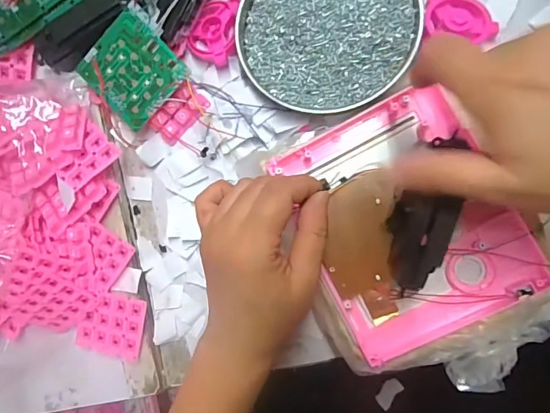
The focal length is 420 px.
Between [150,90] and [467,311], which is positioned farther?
[150,90]

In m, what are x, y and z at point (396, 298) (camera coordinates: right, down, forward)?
(0.087, 0.066, 0.312)

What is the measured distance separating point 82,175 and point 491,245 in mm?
311

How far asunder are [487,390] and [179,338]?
23.5 cm

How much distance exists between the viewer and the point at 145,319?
343 mm

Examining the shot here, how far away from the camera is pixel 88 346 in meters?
0.349

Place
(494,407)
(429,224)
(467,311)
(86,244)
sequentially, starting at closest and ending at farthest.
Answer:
1. (429,224)
2. (467,311)
3. (86,244)
4. (494,407)

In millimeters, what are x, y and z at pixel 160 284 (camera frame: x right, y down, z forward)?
(-102, 69, 365)

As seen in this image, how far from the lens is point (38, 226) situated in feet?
1.121

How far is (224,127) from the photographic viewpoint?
1.151 ft

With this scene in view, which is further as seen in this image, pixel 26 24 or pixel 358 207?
pixel 26 24

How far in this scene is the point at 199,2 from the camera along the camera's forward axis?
13.73 inches

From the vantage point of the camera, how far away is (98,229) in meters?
0.343

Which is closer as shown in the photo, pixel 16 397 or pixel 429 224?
pixel 429 224

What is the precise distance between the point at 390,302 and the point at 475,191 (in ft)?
0.426

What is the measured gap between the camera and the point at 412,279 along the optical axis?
0.280 meters

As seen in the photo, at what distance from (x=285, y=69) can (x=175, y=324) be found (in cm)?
23.2

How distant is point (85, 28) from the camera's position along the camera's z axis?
0.344m

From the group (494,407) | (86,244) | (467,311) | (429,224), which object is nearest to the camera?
(429,224)

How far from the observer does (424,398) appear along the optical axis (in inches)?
16.04

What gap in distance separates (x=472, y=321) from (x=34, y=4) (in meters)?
0.416

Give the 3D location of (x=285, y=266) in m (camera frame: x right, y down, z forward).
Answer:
(0.006, 0.037, 0.264)

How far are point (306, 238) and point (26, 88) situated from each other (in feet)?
0.973
